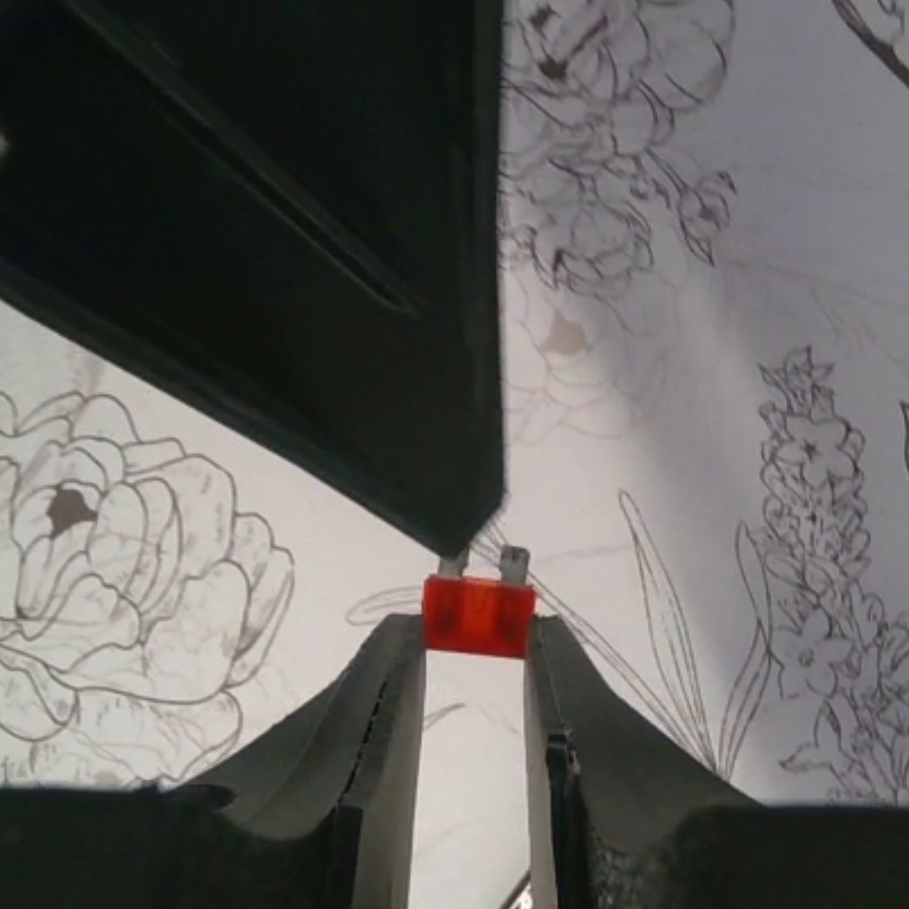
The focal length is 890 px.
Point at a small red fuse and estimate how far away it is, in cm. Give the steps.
Location: (472, 615)
Edge pixels: (425, 594), (533, 605)
Span in pixels = sqrt((533 - 425)**2 + (605 - 594)**2) = 109 px
Actual span ~ 1.8 cm
Distance from the camera = focal length * actual span / span in pixels = 890 * 1.8 / 109 = 14.7 cm
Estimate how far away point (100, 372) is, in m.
0.266
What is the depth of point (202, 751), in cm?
25.5
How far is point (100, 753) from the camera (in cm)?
26.0
